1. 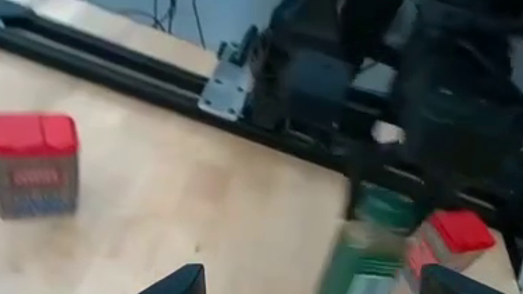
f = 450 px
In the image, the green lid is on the right.
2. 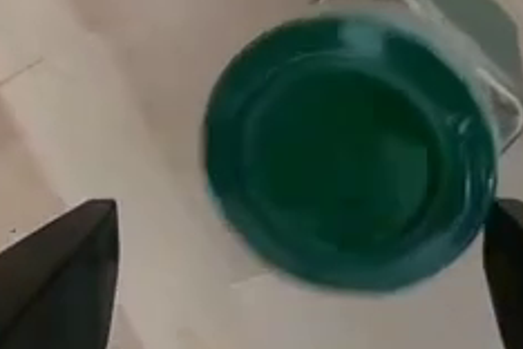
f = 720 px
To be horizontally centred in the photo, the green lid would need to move left.
